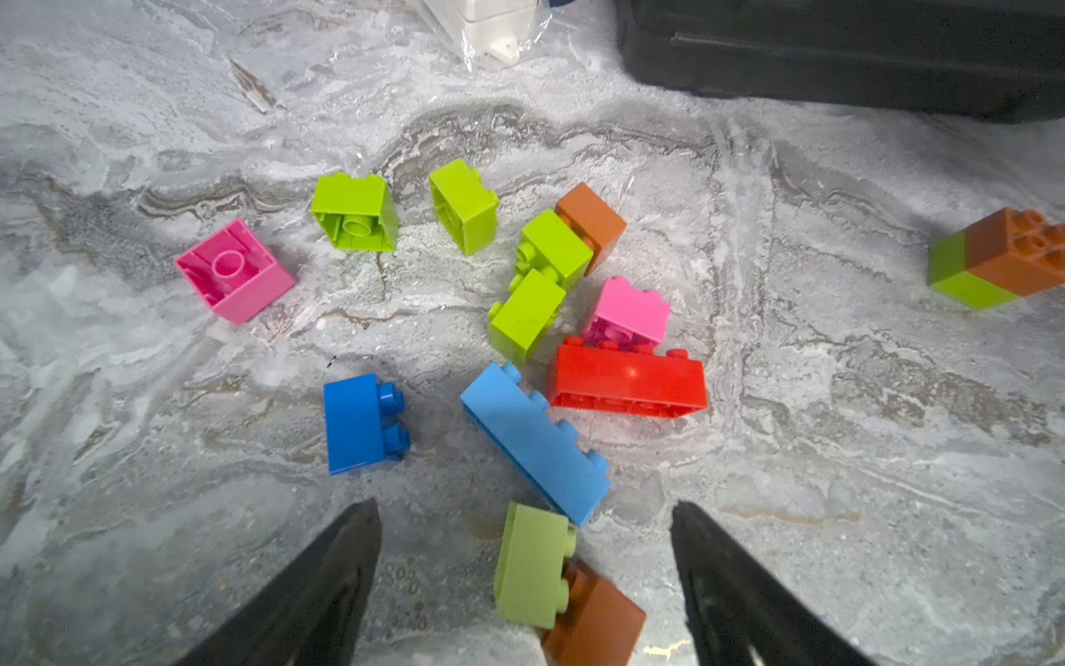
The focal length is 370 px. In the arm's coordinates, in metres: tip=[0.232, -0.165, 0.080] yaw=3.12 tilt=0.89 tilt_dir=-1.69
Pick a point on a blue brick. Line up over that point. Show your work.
Blue brick: at (567, 475)
Where the gripper would land: (511, 515)
Gap right in the image ≈ 0.021 m
Gap up in the image ≈ 0.012 m
Image right, in the arm's axes = (cos(yaw), sin(yaw)) = (cos(3.12), sin(3.12)) = (-1.000, 0.022)
Image up, in the arm's axes = (-sin(yaw), cos(yaw)) = (-0.022, -1.000)
Move = gap right · image right + gap up · image up = 0.021 · (-1.000, 0.022) + 0.012 · (-0.022, -1.000) = (-0.021, -0.012) m
New position = tip + move = (0.232, -0.165) + (-0.021, -0.012) = (0.211, -0.177) m
Length of the move = √((-0.021)² + (-0.012)²) = 0.024 m
Lined up already (within 0.02 m)? 0.024 ≥ 0.02, so no
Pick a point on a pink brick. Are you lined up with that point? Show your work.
Pink brick: at (231, 269)
Where the gripper would land: (511, 515)
Gap right in the image ≈ -0.130 m
Gap up in the image ≈ 0.095 m
Image right, in the arm's axes = (cos(yaw), sin(yaw)) = (cos(3.12), sin(3.12)) = (-1.000, 0.022)
Image up, in the arm's axes = (-sin(yaw), cos(yaw)) = (-0.022, -1.000)
Move = gap right · image right + gap up · image up = -0.130 · (-1.000, 0.022) + 0.095 · (-0.022, -1.000) = (0.128, -0.098) m
New position = tip + move = (0.232, -0.165) + (0.128, -0.098) = (0.360, -0.263) m
Length of the move = √(0.128² + (-0.098)²) = 0.161 m
Lined up (within 0.02 m)? 0.161 ≥ 0.02, so no
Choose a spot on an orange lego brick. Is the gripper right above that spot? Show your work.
Orange lego brick: at (586, 213)
Where the gripper would land: (511, 515)
Gap right in the image ≈ 0.034 m
Gap up in the image ≈ 0.125 m
Image right, in the arm's axes = (cos(yaw), sin(yaw)) = (cos(3.12), sin(3.12)) = (-1.000, 0.022)
Image up, in the arm's axes = (-sin(yaw), cos(yaw)) = (-0.022, -1.000)
Move = gap right · image right + gap up · image up = 0.034 · (-1.000, 0.022) + 0.125 · (-0.022, -1.000) = (-0.037, -0.124) m
New position = tip + move = (0.232, -0.165) + (-0.037, -0.124) = (0.195, -0.289) m
Length of the move = √((-0.037)² + (-0.124)²) = 0.129 m
Lined up (within 0.02 m)? 0.129 ≥ 0.02, so no
